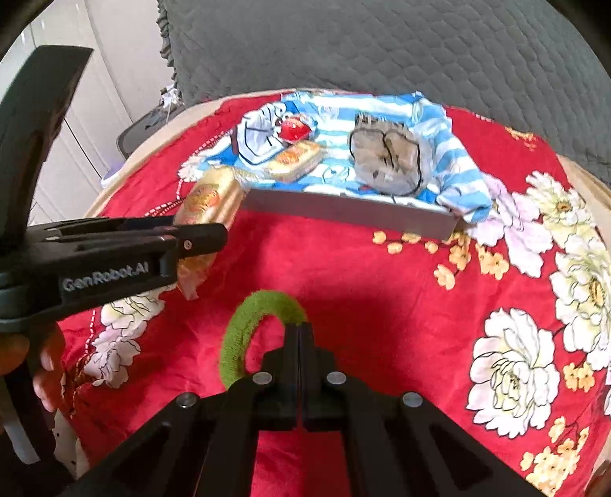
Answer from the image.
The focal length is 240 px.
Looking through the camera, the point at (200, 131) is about 449 mm away.
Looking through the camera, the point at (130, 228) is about 132 mm away.
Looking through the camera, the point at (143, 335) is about 202 mm away.
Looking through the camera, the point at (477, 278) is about 176 mm away.
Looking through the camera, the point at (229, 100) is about 548 mm away.
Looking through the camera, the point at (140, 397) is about 157 mm away.
